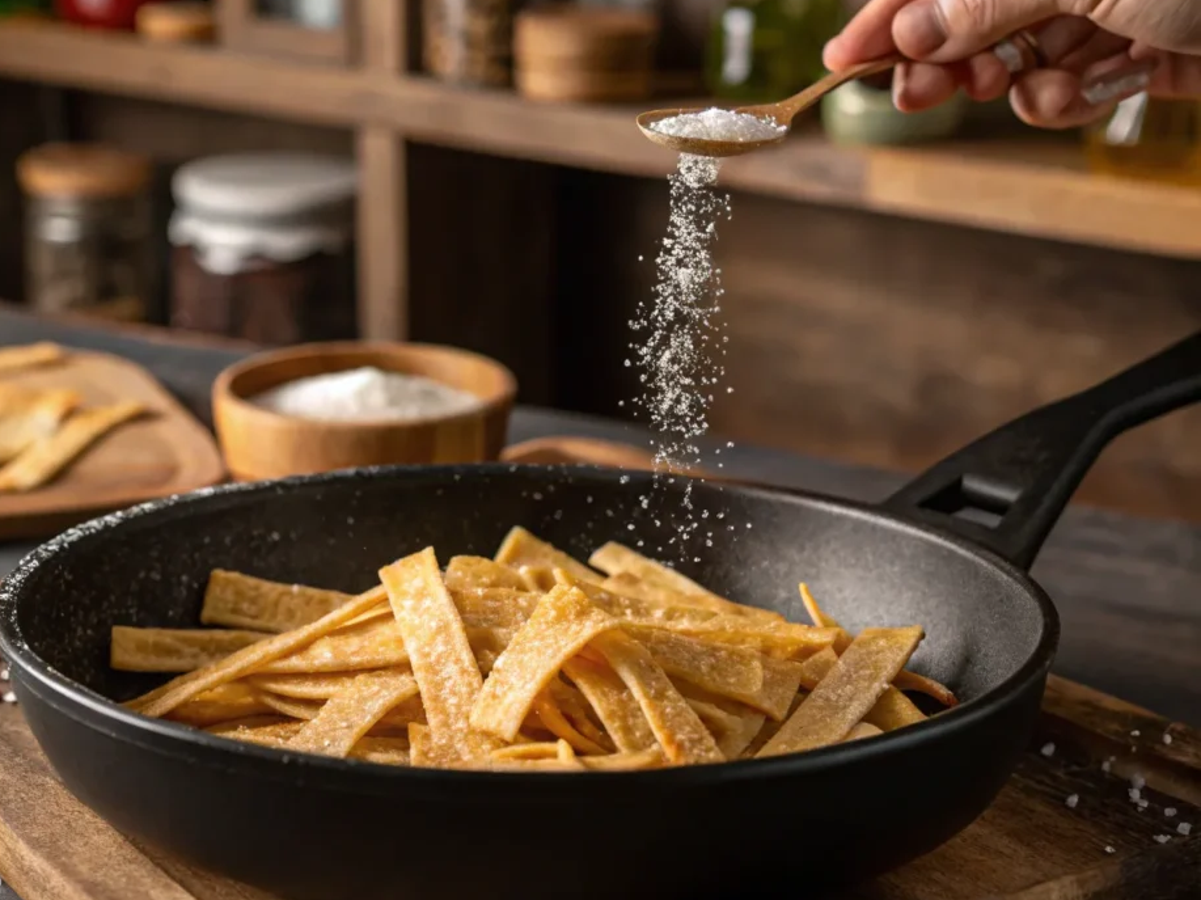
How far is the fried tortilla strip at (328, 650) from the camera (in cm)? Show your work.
Edges: (258, 670), (404, 644)
Real span ≈ 4.0 cm
Apparent span = √((404 − 258)² + (670 − 644)²) = 148 px
Focal length ≈ 2720 px
Distance from the camera = focal length × real span / apparent span = 2720 × 4.0 / 148 = 73.5 cm
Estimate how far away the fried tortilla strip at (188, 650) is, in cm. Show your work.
Edges: (110, 633), (267, 638)
Real span ≈ 4.4 cm
Apparent span = √((267 − 110)² + (638 − 633)²) = 157 px
Distance from the camera = focal length × real span / apparent span = 2720 × 4.4 / 157 = 76.2 cm
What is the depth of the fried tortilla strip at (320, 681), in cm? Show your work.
Edges: (257, 689), (413, 678)
Real span ≈ 4.2 cm
Apparent span = √((413 − 257)² + (689 − 678)²) = 156 px
Distance from the camera = focal length × real span / apparent span = 2720 × 4.2 / 156 = 73.2 cm
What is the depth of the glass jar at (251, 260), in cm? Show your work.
Edges: (262, 153), (262, 345)
Real span ≈ 10.1 cm
Apparent span = 345 − 153 = 192 px
Distance from the camera = focal length × real span / apparent span = 2720 × 10.1 / 192 = 143.1 cm
